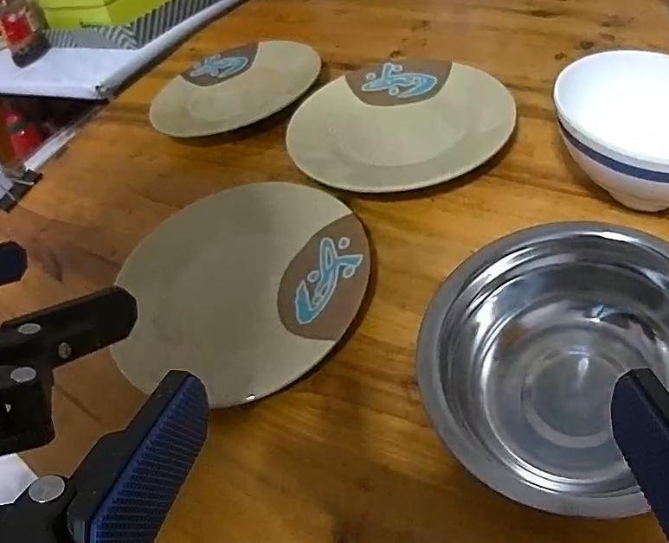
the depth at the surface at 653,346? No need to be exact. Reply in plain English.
Roughly 0.20 meters from the viewpoint.
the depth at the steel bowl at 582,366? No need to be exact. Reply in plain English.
Roughly 0.21 meters from the viewpoint.
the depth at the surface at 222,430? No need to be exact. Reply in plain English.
Roughly 0.23 meters from the viewpoint.
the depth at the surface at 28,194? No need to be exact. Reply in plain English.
Roughly 0.42 meters from the viewpoint.
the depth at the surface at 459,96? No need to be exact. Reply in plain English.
Roughly 0.34 meters from the viewpoint.
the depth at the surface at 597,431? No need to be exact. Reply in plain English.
Roughly 0.19 meters from the viewpoint.
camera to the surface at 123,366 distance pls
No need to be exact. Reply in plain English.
Looks like 0.25 meters.
